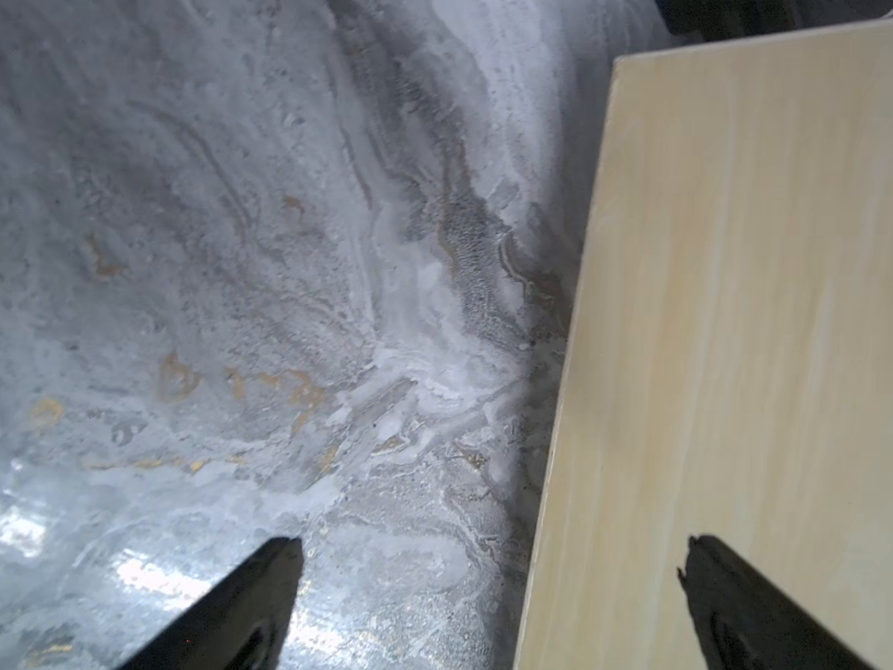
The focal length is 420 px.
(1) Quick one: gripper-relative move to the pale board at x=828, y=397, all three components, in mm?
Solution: right: 117, up: 1, forward: 59
